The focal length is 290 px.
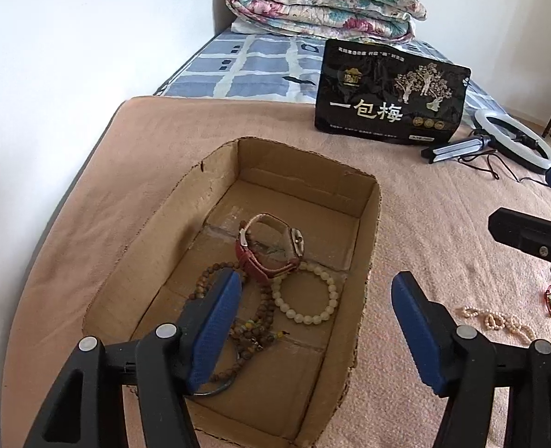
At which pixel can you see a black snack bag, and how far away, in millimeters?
(390, 106), 374 millimeters

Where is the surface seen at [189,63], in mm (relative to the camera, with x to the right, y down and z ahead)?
(-252, -431, 673)

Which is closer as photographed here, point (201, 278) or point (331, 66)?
point (201, 278)

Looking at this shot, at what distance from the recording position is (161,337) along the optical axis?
77mm

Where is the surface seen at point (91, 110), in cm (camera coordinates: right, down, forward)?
(-29.4, -16.5, 35.3)

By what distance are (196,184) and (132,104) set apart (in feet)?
0.95

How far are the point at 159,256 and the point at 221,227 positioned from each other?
0.08 m

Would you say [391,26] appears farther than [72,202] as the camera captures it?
Yes

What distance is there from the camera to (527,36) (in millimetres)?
954

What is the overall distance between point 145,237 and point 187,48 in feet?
2.29

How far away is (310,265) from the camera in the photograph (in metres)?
0.27

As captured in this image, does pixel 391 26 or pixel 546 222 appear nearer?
pixel 546 222

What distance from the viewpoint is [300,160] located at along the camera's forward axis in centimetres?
29.6

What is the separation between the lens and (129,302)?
0.21 m

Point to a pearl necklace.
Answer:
(498,322)

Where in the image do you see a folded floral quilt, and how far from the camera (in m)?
(327, 4), 0.781 m

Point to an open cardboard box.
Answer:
(362, 243)

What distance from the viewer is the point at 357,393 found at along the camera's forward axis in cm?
19.6

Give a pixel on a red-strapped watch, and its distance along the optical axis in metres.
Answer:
(267, 250), 0.272 metres

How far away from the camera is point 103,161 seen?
1.165 ft

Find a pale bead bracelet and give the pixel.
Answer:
[306,296]

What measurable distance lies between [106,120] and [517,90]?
2.23 meters

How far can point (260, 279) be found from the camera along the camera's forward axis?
23.8cm
